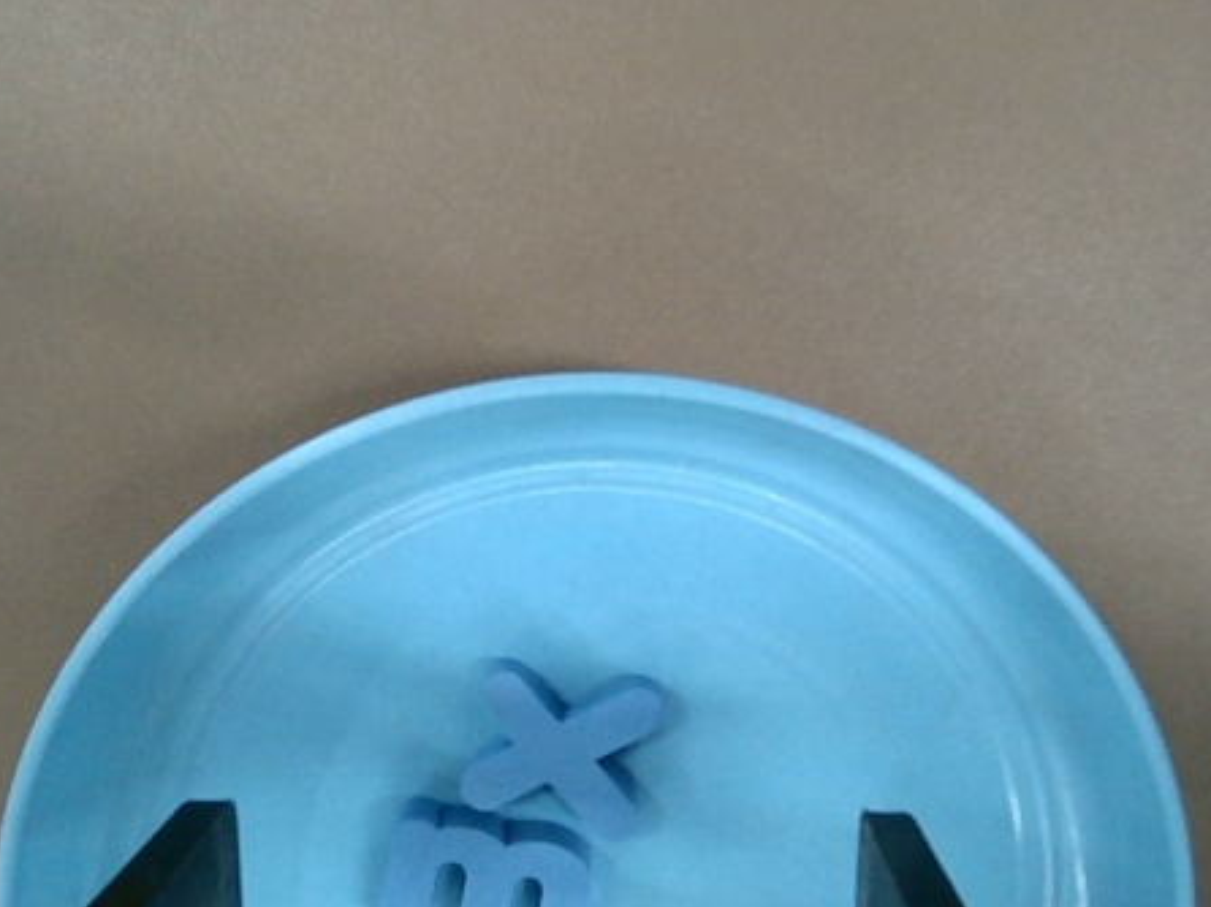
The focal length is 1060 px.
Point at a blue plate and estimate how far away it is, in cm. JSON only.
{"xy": [881, 615], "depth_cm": 18.4}
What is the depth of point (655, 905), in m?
0.193
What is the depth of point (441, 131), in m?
0.177
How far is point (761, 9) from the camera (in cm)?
17.6
